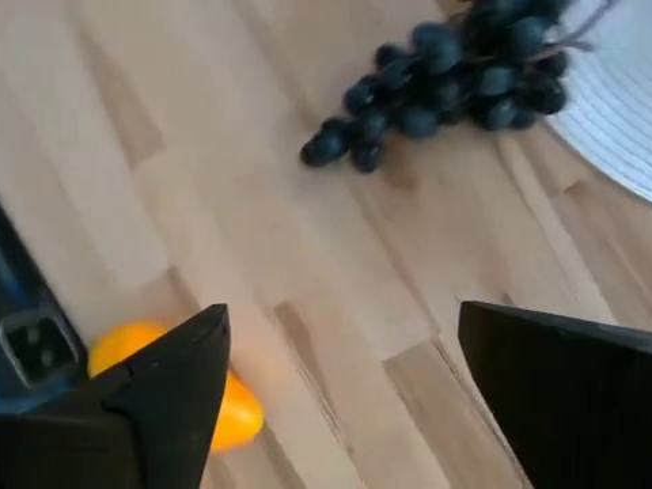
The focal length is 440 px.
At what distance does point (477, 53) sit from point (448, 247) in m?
0.11

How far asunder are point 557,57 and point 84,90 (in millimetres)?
285

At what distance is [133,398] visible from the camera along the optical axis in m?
0.06

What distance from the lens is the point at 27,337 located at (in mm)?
275

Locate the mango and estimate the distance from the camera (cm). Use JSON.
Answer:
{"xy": [237, 413], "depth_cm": 25.5}

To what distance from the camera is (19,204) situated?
0.999 feet

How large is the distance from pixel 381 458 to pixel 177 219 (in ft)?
0.68

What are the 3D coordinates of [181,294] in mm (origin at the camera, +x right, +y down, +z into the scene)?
(-99, 34, 294)

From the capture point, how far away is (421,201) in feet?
0.87

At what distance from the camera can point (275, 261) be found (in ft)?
0.93

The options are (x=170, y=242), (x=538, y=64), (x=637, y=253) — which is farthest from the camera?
(x=170, y=242)

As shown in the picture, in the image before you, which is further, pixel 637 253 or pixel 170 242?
pixel 170 242

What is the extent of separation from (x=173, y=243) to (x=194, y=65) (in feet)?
0.38

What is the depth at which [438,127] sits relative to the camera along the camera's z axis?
0.26m

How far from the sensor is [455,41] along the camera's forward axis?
21.6 centimetres

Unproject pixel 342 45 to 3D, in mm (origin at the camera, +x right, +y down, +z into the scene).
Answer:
(10, -118, 261)

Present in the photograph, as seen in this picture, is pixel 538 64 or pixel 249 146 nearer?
pixel 538 64

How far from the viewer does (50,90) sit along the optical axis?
0.955 feet
